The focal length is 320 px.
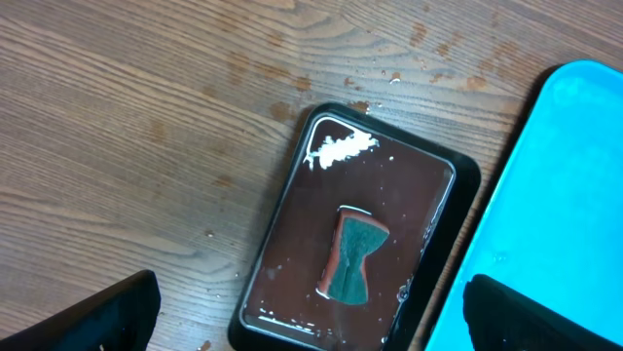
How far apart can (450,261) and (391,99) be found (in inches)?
7.82

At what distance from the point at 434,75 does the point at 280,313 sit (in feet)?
1.025

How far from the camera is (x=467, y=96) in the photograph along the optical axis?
0.346 m

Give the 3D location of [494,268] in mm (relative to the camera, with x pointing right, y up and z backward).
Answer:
(214, -109, -369)

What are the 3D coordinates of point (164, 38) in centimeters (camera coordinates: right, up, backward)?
(-14.9, 13.9, -31.8)

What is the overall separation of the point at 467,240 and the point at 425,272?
64 mm

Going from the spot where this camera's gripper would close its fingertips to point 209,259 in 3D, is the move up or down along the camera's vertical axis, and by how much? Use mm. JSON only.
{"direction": "down", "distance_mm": 58}

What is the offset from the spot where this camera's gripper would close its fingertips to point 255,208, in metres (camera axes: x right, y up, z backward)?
(-0.061, -0.001, -0.248)

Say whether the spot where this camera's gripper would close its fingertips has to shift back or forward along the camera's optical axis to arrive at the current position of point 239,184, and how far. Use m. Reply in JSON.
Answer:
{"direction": "forward", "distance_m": 0.244}

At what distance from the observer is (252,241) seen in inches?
13.66

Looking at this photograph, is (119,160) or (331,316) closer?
(119,160)

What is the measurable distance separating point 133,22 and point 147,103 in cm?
8.0

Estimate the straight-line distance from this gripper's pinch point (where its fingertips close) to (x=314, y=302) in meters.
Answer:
0.284

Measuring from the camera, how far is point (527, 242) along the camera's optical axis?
0.369 meters

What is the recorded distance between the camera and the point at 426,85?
34.2cm

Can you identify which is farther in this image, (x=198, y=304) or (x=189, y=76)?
(x=198, y=304)

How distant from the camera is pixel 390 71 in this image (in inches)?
13.28

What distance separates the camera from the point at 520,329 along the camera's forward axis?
71 mm

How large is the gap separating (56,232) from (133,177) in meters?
0.101

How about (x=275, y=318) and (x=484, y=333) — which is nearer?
(x=484, y=333)

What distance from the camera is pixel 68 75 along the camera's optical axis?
315 millimetres

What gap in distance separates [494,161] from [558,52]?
13.8 centimetres

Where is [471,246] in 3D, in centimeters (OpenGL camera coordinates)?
(18.1, -8.0, -35.8)

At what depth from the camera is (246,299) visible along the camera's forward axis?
1.147 feet

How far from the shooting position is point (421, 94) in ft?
1.123
